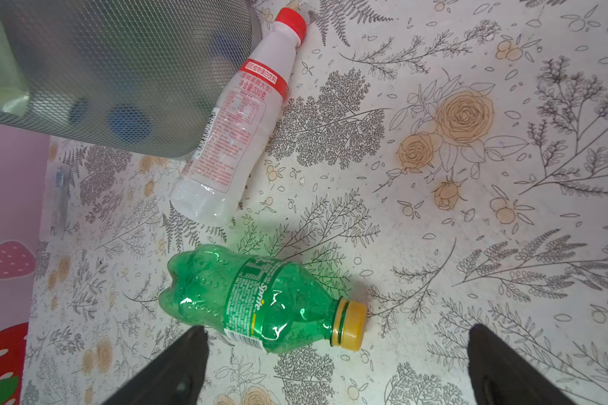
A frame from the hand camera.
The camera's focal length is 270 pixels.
### Would you agree or disagree with calling it a mistake to say the red cap at pixel (288,16) is right of the gripper from the camera's view?
agree

### Scanning the gripper left-to-right across the camera view, does it line up with the red cap at pixel (288,16) after or before crossing where it is now?
before

